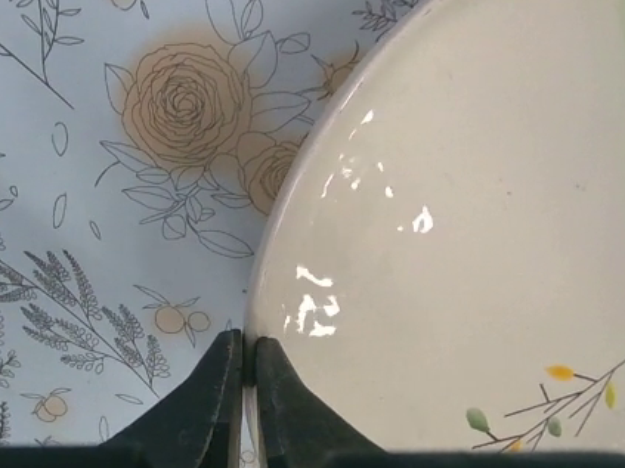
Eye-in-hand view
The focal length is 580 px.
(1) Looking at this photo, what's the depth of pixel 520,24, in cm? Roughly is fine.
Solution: I'd estimate 14 centimeters.
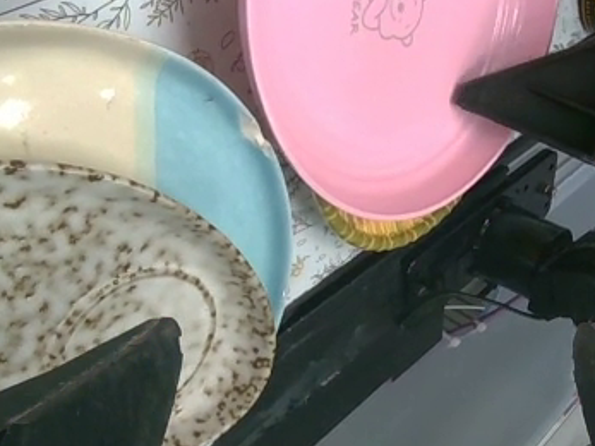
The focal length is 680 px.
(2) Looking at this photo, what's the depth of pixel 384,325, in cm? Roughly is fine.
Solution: I'd estimate 48 centimeters.
